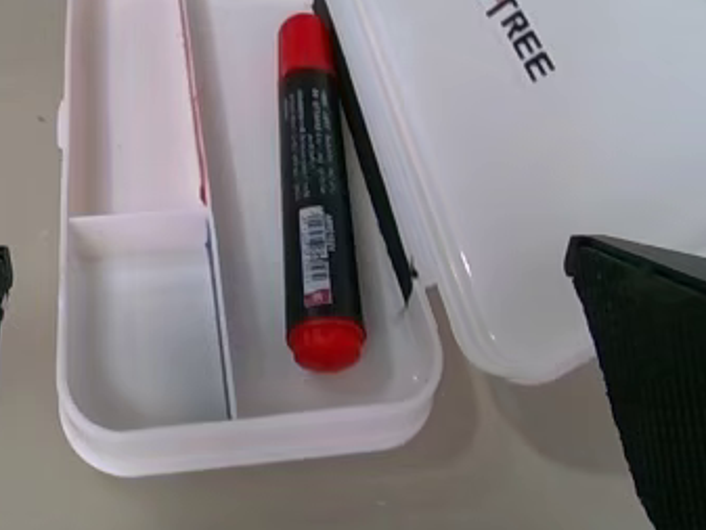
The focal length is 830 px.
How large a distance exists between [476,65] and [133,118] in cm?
10.3

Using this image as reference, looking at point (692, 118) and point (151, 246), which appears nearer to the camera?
point (692, 118)

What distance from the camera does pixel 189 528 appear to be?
0.171 meters

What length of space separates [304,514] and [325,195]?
0.255ft

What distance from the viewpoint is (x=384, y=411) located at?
0.175m

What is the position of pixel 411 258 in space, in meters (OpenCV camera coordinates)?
(0.013, -0.002, 0.201)

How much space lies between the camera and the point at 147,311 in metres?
0.200

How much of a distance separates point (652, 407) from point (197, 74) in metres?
0.197

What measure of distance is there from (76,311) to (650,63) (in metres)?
0.135

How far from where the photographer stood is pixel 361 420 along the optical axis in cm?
17.5

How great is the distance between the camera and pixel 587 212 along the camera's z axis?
168mm

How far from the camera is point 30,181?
22.4 cm

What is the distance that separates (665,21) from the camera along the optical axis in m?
0.165

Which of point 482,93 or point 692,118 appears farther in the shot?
point 482,93

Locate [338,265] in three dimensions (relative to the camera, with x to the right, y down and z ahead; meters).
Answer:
(-0.004, 0.000, 0.197)

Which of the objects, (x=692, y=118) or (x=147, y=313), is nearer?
(x=692, y=118)

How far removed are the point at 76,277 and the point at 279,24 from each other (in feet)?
0.397

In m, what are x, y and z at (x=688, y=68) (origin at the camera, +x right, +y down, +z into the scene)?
(0.061, -0.036, 0.158)

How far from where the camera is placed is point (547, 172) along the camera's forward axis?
0.179 metres

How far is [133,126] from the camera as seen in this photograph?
0.240 m

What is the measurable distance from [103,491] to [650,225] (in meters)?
0.120
